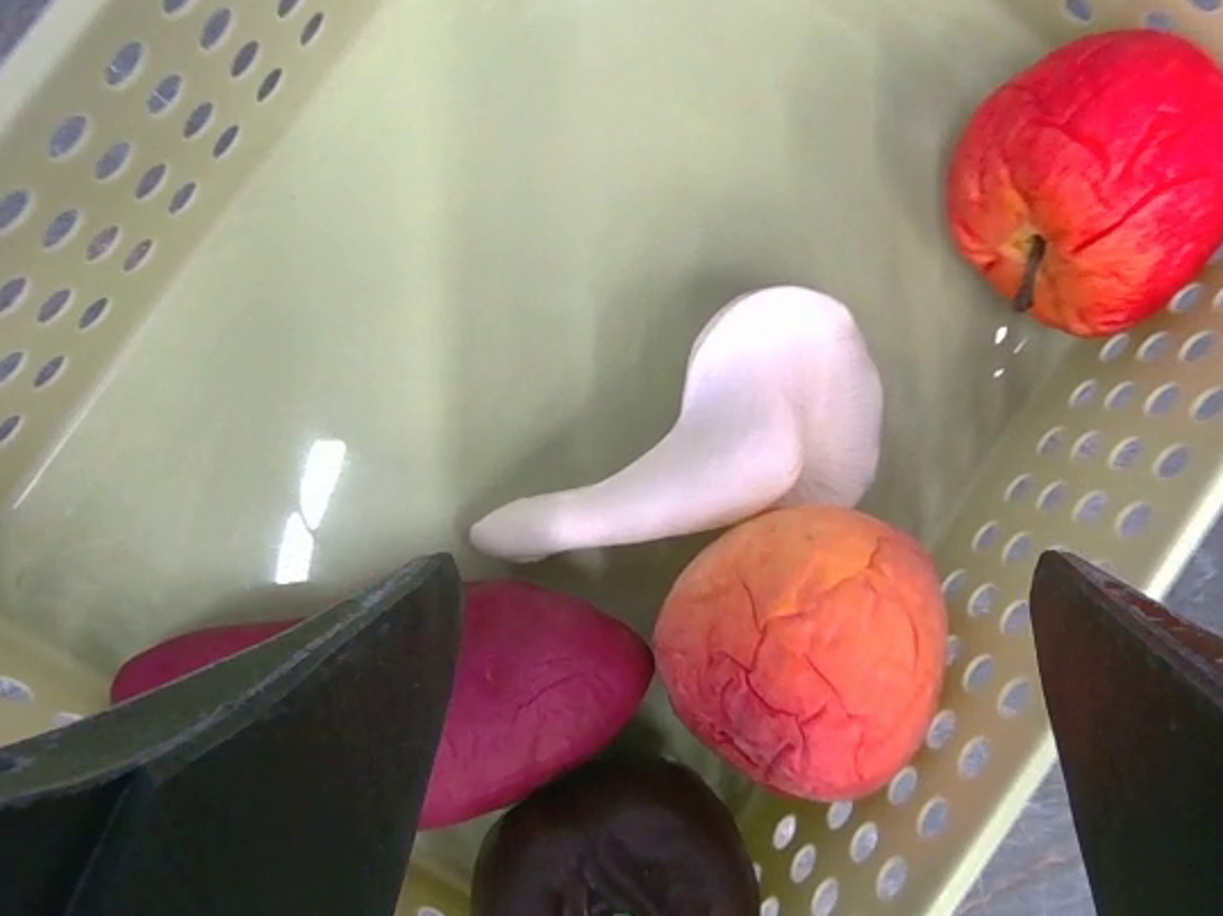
Euclidean distance the peach apple at (803, 648) to the light-green slotted basket at (121, 160) = 15.4 cm
estimated width of the peach apple at (803, 648) = 6.1 cm
deeper of the light-green slotted basket at (121, 160) and the wrinkled red apple at (1099, 180) = the wrinkled red apple
camera depth of the peach apple at (803, 648) = 19.4 cm
